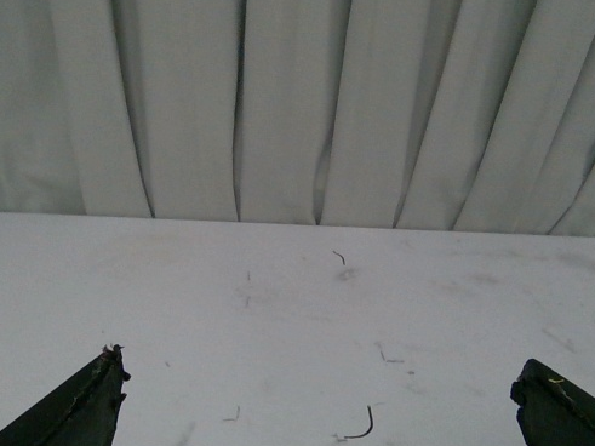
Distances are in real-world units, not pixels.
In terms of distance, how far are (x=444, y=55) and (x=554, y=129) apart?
16.8 centimetres

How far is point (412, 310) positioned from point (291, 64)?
1.032ft

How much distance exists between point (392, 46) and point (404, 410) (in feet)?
1.275

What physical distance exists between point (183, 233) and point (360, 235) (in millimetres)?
249

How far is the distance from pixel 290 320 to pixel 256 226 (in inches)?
8.45

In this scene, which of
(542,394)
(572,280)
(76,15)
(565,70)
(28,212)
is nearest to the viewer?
(542,394)

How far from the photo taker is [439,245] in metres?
0.683

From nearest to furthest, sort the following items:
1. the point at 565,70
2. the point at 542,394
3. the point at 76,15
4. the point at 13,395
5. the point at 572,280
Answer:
1. the point at 542,394
2. the point at 13,395
3. the point at 76,15
4. the point at 565,70
5. the point at 572,280

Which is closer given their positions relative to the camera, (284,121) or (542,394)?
(542,394)

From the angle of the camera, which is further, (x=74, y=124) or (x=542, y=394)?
(x=74, y=124)

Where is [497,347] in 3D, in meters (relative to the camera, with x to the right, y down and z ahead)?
(0.207, 0.129, 0.502)

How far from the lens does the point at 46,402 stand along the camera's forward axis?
0.076m

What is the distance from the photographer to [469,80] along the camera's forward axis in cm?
58.9

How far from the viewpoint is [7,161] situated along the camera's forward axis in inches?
25.43

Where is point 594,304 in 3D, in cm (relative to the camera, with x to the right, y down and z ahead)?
(35.1, 9.7, 58.1)

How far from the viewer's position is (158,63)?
1.861 feet

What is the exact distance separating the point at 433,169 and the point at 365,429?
375mm

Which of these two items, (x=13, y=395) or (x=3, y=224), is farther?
(x=3, y=224)

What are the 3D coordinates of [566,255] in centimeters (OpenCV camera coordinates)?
(37.1, 4.5, 68.2)

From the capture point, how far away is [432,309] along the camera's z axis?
55.1 cm

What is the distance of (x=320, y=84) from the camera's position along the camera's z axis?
0.586m

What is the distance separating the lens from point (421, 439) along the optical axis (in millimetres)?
390

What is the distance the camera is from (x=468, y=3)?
540mm
